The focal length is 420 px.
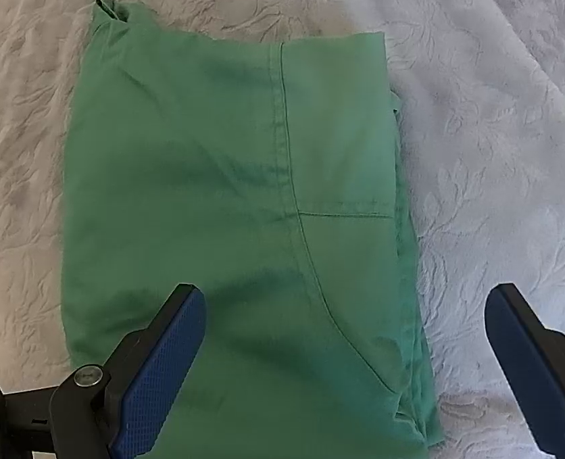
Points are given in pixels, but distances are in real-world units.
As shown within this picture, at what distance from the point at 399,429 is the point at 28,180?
0.351m

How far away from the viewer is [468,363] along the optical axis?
0.240 meters

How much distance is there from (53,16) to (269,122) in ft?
1.033

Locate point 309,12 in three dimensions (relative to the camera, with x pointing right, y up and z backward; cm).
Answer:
(1.7, 17.1, -29.9)

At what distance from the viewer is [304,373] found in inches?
8.86

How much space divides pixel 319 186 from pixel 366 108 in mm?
53

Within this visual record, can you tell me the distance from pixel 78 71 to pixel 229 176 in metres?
0.227

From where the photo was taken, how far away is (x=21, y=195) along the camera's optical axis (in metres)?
0.326

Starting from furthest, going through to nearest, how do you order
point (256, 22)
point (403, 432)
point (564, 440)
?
point (256, 22), point (403, 432), point (564, 440)

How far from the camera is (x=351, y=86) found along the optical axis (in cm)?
23.6

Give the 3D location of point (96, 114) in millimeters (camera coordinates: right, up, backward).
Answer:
(-142, 81, -284)

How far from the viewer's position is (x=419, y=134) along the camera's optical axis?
267 millimetres

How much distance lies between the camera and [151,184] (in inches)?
10.25

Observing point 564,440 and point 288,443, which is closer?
point 564,440

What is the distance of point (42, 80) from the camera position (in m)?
0.355

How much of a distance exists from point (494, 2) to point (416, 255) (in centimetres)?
21.8

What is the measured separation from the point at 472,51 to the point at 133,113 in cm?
25.0

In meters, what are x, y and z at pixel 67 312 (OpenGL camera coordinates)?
(-0.155, -0.062, -0.268)

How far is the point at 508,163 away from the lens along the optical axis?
247 mm

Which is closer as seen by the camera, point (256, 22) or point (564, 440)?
point (564, 440)

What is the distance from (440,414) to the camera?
0.240 metres

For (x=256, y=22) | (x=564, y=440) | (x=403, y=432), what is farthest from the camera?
(x=256, y=22)

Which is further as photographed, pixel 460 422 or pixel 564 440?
pixel 460 422
